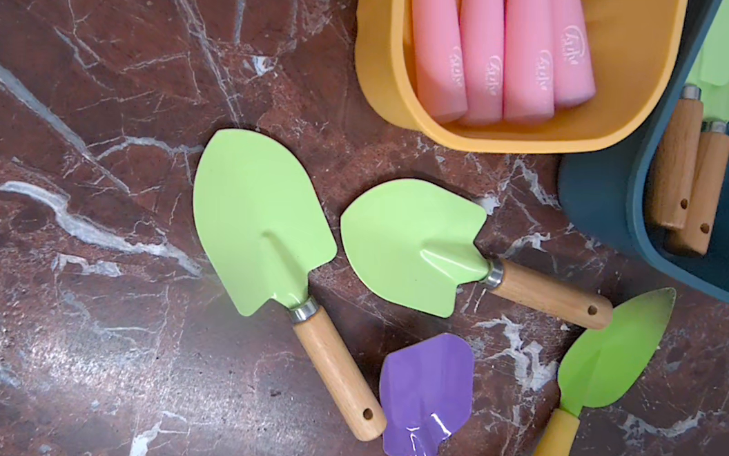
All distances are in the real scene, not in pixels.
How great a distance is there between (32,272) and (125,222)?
5.5cm

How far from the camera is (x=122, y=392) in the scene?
0.247 meters

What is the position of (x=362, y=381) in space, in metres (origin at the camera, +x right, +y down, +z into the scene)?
(-0.004, 0.087, 0.288)

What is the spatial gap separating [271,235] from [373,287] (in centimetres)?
7.3

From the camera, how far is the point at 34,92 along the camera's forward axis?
0.660ft

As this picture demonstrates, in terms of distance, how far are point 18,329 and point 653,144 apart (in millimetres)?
355

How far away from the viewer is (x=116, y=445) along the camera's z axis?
25.1 cm

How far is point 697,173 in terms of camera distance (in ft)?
1.266

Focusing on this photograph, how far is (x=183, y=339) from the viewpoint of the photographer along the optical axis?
259mm

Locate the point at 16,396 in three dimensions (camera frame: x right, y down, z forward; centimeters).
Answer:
(-19.3, 8.9, 21.9)

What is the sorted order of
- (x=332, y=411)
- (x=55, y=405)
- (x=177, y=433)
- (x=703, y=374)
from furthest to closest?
(x=703, y=374) → (x=332, y=411) → (x=177, y=433) → (x=55, y=405)

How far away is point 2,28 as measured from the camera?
0.190 meters

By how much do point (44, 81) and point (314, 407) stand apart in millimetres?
245

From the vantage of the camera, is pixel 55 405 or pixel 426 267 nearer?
pixel 55 405

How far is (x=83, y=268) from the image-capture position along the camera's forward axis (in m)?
0.225

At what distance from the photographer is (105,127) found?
0.720ft

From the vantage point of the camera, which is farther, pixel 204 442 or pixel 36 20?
pixel 204 442

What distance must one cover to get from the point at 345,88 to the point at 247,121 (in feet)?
0.203

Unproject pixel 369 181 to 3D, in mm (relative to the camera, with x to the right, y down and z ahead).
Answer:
(0, -27, 298)

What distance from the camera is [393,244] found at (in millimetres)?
309

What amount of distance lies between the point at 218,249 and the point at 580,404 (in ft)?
1.018

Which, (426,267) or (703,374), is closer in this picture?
(426,267)

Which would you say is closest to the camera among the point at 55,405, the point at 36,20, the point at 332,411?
the point at 36,20
